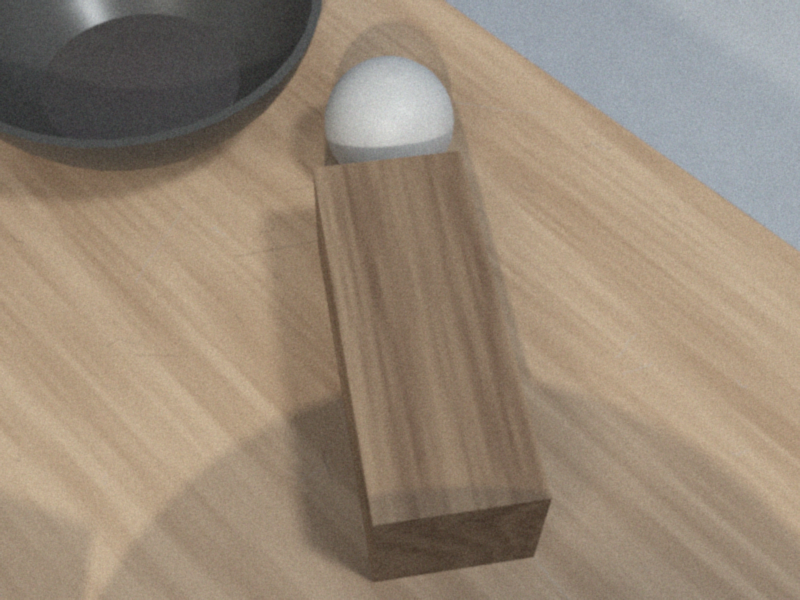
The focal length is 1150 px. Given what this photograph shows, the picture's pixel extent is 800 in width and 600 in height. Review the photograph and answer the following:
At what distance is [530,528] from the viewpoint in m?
0.281

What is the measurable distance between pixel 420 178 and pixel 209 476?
0.100 meters

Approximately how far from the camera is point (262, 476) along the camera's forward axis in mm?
309

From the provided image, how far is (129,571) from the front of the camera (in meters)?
0.294

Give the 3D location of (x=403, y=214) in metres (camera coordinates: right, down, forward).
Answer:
(0.001, -0.023, 0.313)

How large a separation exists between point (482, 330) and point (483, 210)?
0.254 feet

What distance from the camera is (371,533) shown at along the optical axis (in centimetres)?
27.2

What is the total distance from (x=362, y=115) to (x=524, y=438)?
11.3cm

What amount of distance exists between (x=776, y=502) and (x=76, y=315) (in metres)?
0.204

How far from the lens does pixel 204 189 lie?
14.33 inches

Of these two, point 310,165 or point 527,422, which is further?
point 310,165

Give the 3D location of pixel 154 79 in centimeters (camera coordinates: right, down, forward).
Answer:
(-8.2, -7.4, 38.5)

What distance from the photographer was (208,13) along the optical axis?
0.398 metres

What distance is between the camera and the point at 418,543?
0.907 feet

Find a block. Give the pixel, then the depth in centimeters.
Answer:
[426,369], 28.6 centimeters

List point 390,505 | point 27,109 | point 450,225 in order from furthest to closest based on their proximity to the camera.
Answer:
point 27,109
point 450,225
point 390,505

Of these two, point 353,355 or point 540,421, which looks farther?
point 540,421

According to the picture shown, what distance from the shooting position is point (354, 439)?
29.2cm
